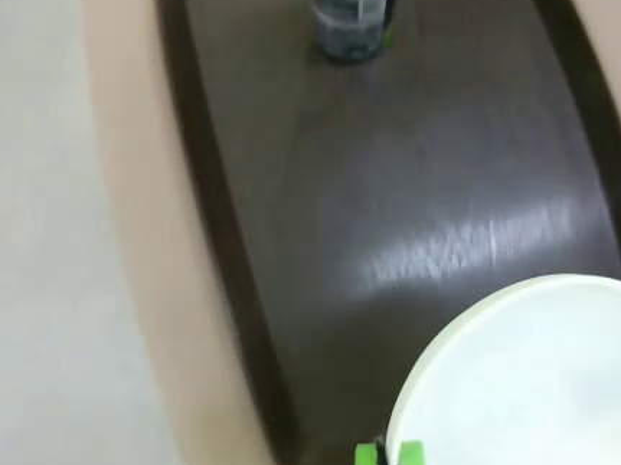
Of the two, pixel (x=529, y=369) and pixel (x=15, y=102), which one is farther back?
From the camera's viewpoint, the farther of pixel (x=529, y=369) and pixel (x=15, y=102) is pixel (x=15, y=102).

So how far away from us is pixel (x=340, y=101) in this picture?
From the lens, pixel (x=340, y=101) is about 34 centimetres away.

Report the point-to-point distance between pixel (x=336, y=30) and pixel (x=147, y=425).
Pixel (x=336, y=30) and pixel (x=147, y=425) are 29 centimetres apart.

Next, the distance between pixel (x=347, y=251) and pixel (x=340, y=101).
Pixel (x=347, y=251) and pixel (x=340, y=101) sit about 10 centimetres from each other.

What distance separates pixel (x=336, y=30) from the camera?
Relative to the camera, pixel (x=336, y=30) sits at a depth of 29 centimetres.

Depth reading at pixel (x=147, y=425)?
Pixel (x=147, y=425) sits 34 centimetres from the camera.

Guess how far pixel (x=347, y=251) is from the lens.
From the viewpoint of this photo, pixel (x=347, y=251) is 34 centimetres away.

